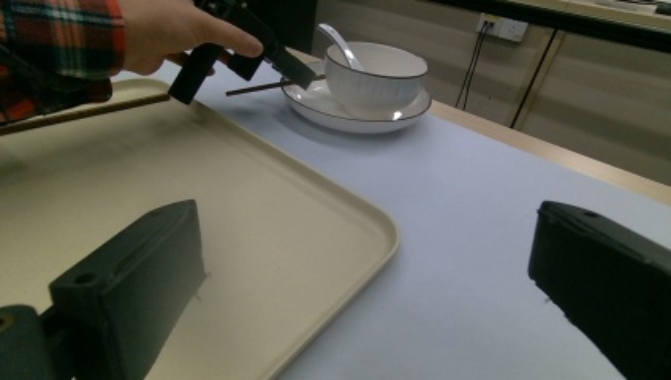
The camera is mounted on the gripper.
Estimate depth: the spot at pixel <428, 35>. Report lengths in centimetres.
Approximately 145.0 cm.

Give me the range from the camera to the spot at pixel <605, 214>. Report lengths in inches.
Approximately 12.3 in.

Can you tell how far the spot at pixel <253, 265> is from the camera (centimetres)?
Approximately 22.5 cm.

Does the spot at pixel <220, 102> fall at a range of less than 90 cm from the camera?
Yep.

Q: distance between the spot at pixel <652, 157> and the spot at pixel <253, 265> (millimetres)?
Approximately 1556 mm.

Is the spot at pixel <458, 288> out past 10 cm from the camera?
Yep.

